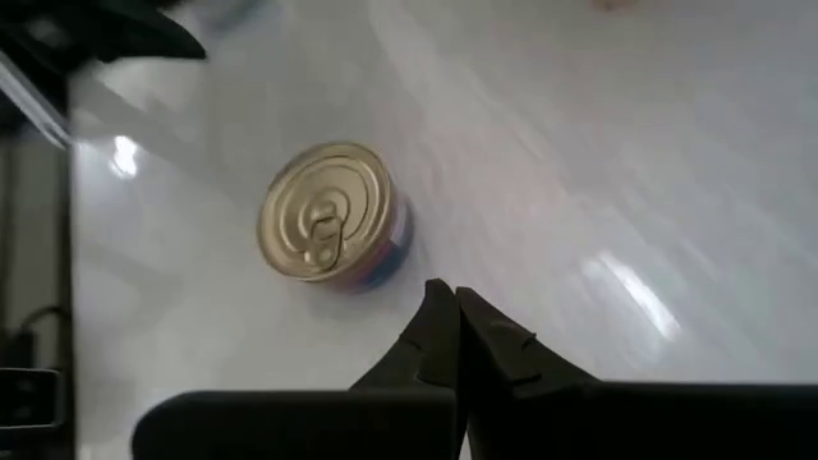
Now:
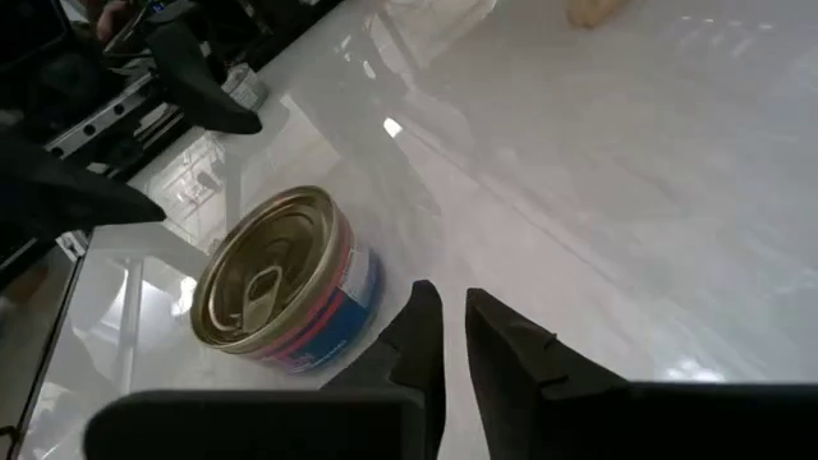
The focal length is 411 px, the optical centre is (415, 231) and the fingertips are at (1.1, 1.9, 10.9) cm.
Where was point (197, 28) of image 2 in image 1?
out of view
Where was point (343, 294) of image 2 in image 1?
[391, 242]
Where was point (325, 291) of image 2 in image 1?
[380, 242]
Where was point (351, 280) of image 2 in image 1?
[396, 231]
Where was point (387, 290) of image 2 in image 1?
[417, 234]
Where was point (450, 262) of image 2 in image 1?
[469, 218]
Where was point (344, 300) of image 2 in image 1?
[391, 246]
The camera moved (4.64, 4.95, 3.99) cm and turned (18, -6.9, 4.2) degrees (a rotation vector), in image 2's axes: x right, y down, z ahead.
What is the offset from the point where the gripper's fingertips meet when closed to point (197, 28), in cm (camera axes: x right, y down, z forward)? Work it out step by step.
Match in image 1: out of view, so can't triangulate
Depth by eye ≈ 26.3 cm
Right of the camera ≈ -14.1 cm
Down from the camera ≈ -13.2 cm
Offset = (right, down, depth) - fingertips = (-14.1, -13.2, 26.3) - (1.1, 1.9, 10.9) = (-15.2, -15.1, 15.4) cm
Would the fingertips close on that exact spot? no
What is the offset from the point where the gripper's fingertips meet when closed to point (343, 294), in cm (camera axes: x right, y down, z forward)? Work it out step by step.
Match in image 1: (391, 242)
Lens distortion: small
Without the rotation = (391, 242) rotated by (-18, 6.9, -4.2) degrees = (447, 377)
Parallax in x = 447 - 343 = 104 px
Pixels from centre = 447 - 415 = 32 px
Depth = (focal length · move right - pixels from centre · move ahead) / parallax = (411 · 4.64 - 32 · 3.99) / 104 = (1907.04 - 127.68) / 104 = 1779.36 / 104 = 17.1 cm
Right of the camera = (x - centre x) · depth / focal length = (343 - 415) · 17.1 / 411 = -3.0 cm
Down from the camera = (y - centre y) · depth / focal length = (294 - 231) · 17.1 / 411 = 2.6 cm
Offset = (right, down, depth) - fingertips = (-3.0, 2.6, 17.1) - (1.1, 1.9, 10.9) = (-4.1, 0.7, 6.2) cm
Would the fingertips close on that exact spot? no
